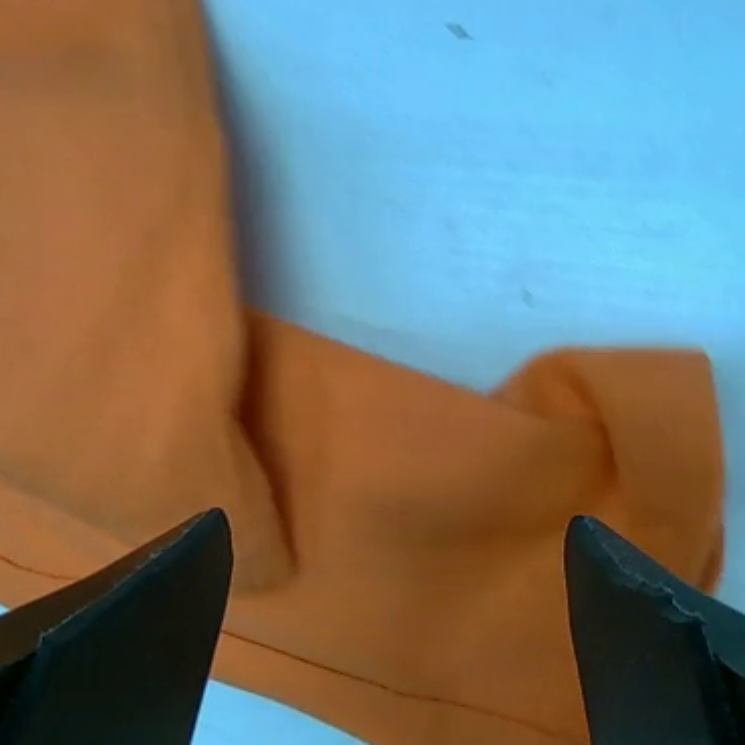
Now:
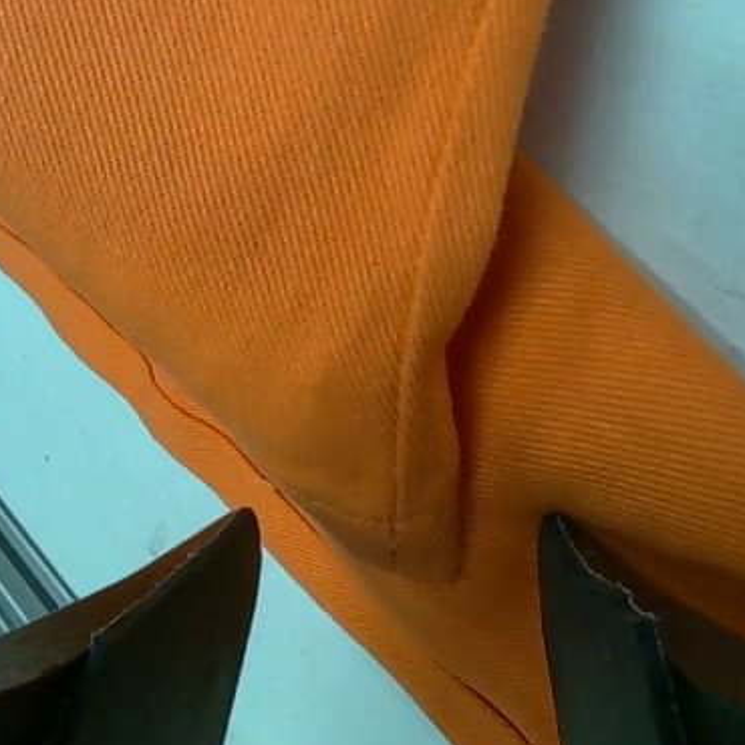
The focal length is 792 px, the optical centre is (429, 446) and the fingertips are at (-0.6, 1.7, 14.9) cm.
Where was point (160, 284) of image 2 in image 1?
[36, 431]
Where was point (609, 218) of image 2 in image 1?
[307, 321]
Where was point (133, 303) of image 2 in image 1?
[20, 451]
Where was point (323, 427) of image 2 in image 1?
[173, 486]
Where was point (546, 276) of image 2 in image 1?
[286, 361]
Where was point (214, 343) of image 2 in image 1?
[86, 458]
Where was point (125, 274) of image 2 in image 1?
[10, 433]
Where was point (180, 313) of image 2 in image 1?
[56, 445]
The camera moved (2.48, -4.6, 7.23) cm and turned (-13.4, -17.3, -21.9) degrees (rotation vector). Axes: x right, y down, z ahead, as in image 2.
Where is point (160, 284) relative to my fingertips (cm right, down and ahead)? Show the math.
In image 1: (36, 431)
Lens distortion: small
Without the rotation = (36, 431) rotated by (13.4, 17.3, 21.9) degrees = (352, 157)
Disparity in x = 352 - 160 = 192 px
Pixels from centre = 352 - 429 = -77 px
Depth = (focal length * move right - pixels from centre * move ahead) / disparity = (792 * 2.48 - (-77) * 7.23) / 192 = (1964.16 - (-556.71)) / 192 = 2520.87 / 192 = 13.1 cm
Right of the camera = (x - centre x) * depth / focal length = (160 - 429) * 13.1 / 792 = -4.4 cm
Down from the camera = (y - centre y) * depth / focal length = (284 - 446) * 13.1 / 792 = -2.7 cm
From the fingertips = (right, down, depth) - fingertips = (-4.4, -2.7, 13.1) - (-0.6, 1.7, 14.9) = (-3.8, -4.4, -1.8) cm
Is that point where the fingertips would close? no
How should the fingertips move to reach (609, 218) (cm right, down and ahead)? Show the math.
In image 1: (307, 321)
Lens distortion: small
Without the rotation = (307, 321) rotated by (13.4, 17.3, 21.9) degrees = (641, 128)
Disparity in y = 128 - 218 = -90 px
Pixels from centre = 128 - 446 = -318 px
Depth = (focal length * move down - pixels from centre * move ahead) / disparity = (792 * (-4.6) - (-318) * 7.23) / (-90) = (-3643.2 - (-2299.14)) / (-90) = -1344.06 / (-90) = 14.9 cm
Right of the camera = (x - centre x) * depth / focal length = (609 - 429) * 14.9 / 792 = 3.4 cm
Down from the camera = (y - centre y) * depth / focal length = (218 - 446) * 14.9 / 792 = -4.3 cm
From the fingertips = (right, down, depth) - fingertips = (3.4, -4.3, 14.9) - (-0.6, 1.7, 14.9) = (4.0, -6.0, 0.0) cm
Is that point where the fingertips would close? no
